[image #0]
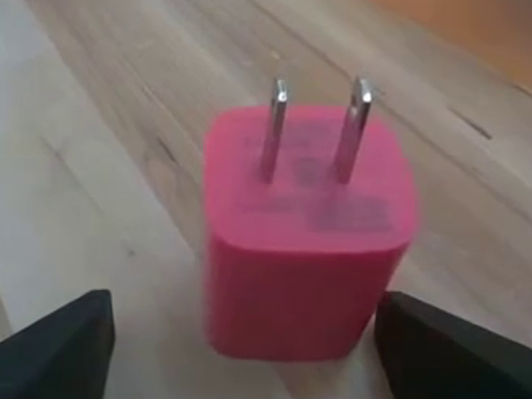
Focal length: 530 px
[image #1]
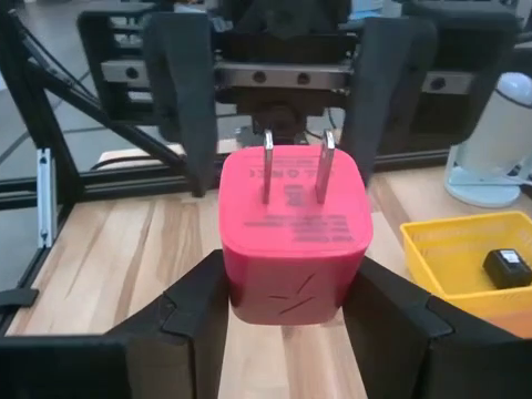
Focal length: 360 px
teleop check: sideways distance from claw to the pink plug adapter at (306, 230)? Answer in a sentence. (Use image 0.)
The left/right gap between the gripper fingers and the pink plug adapter at (306, 230) measures 0.6 centimeters to the right.
